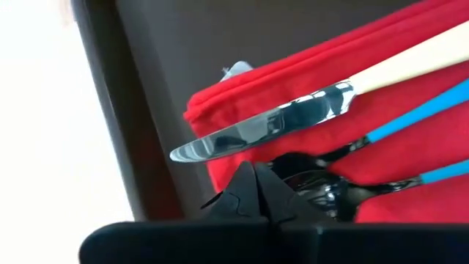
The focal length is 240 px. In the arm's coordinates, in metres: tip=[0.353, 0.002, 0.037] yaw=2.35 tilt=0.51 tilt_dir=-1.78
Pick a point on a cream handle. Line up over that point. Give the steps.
Cream handle: pixel (442, 51)
Where the gripper would land: (270, 169)
Offset right in the picture ≈ 0.082 m
Offset up in the picture ≈ 0.056 m
Picture right, in the arm's axes = (cos(yaw), sin(yaw)) = (cos(2.35), sin(2.35)) = (-0.703, 0.711)
Picture up, in the arm's axes = (-sin(yaw), cos(yaw)) = (-0.711, -0.703)
Move = offset right · picture right + offset up · picture up = 0.082 · (-0.703, 0.711) + 0.056 · (-0.711, -0.703) = (-0.097, 0.019) m
New position = tip + move = (0.353, 0.002) + (-0.097, 0.019) = (0.256, 0.021) m
Distance to move = √((-0.097)² + 0.019²) = 0.099 m
Lined up before the move (within 0.02 m)? 0.099 ≥ 0.02, so no
